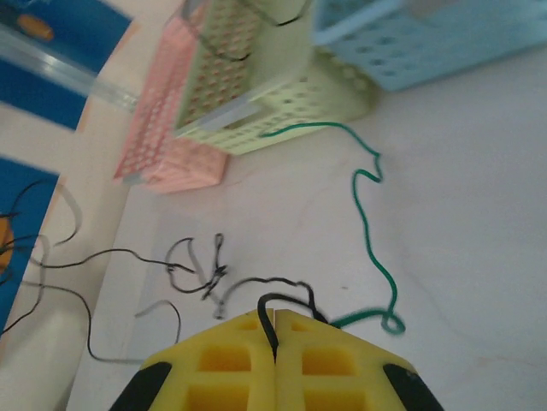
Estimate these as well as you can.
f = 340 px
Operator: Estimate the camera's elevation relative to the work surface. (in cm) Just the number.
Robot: 19.8
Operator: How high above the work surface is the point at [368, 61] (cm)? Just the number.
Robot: 5.0
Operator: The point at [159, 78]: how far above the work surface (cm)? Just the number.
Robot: 6.6
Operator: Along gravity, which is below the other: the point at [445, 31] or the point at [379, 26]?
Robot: point at [445, 31]
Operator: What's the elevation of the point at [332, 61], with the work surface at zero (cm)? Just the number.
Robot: 6.3
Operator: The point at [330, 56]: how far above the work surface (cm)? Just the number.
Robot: 6.6
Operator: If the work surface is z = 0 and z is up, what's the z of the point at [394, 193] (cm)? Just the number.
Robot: 0.0
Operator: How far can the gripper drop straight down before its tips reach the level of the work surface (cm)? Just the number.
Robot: 13.1
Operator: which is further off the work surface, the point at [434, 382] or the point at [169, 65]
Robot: point at [169, 65]
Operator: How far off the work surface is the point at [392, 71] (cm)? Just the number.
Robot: 3.0
